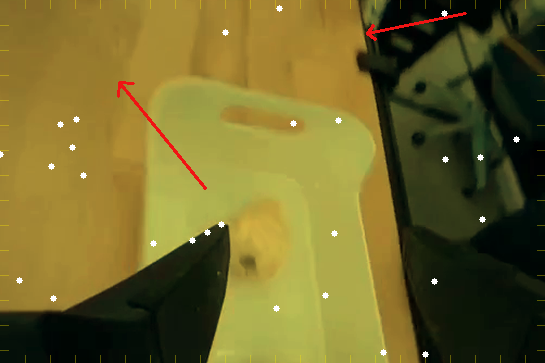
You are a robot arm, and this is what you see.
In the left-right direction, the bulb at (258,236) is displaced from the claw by 2.8 cm to the left.
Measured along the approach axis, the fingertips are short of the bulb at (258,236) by 8.8 cm.
